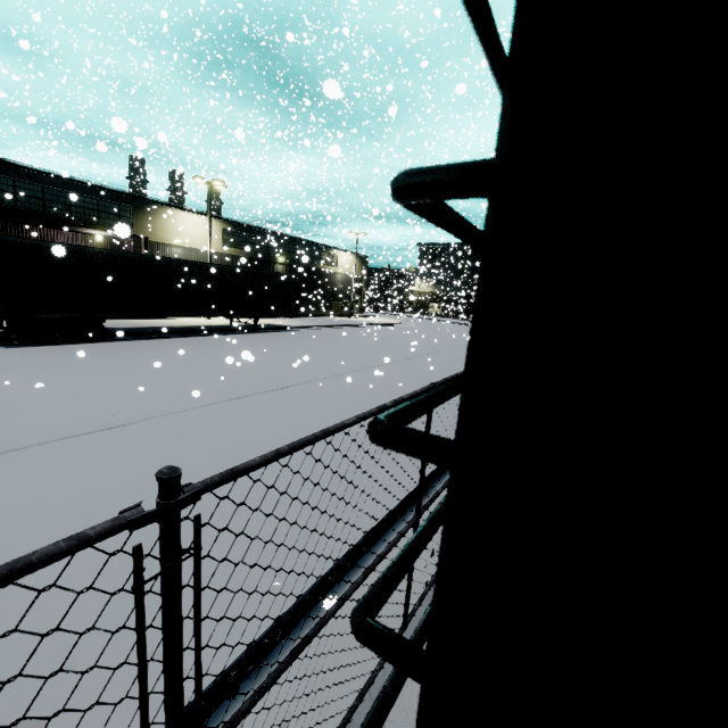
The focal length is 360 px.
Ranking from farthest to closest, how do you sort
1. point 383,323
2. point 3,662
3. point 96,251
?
point 383,323 → point 96,251 → point 3,662

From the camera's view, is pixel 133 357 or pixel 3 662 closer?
pixel 3 662

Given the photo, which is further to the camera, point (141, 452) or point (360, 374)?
point (360, 374)

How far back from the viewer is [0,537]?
3.58m

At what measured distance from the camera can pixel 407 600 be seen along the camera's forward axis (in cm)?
291

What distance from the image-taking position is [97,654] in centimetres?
254

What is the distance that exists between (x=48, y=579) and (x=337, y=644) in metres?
2.55

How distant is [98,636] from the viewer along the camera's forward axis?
2684mm

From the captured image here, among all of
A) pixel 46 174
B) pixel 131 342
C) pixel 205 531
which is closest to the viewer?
pixel 205 531

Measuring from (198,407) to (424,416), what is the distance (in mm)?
4970

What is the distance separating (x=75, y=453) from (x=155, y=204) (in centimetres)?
2556

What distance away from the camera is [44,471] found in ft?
15.8

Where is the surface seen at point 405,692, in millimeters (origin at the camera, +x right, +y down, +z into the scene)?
(295, 2328, 2582)

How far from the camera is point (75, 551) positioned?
2.64 ft

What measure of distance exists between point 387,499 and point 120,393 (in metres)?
7.83

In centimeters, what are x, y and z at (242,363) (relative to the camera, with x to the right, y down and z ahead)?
(-459, -2, 1379)

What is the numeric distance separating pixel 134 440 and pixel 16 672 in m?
3.88

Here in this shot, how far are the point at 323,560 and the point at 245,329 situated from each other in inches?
826

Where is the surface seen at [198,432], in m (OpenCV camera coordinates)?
(-2.93, 1.22, 6.45)

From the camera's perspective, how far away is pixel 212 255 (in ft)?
96.9

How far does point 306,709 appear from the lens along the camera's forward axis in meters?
2.64

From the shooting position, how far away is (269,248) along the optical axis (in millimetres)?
34531

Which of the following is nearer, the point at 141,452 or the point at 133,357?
the point at 141,452
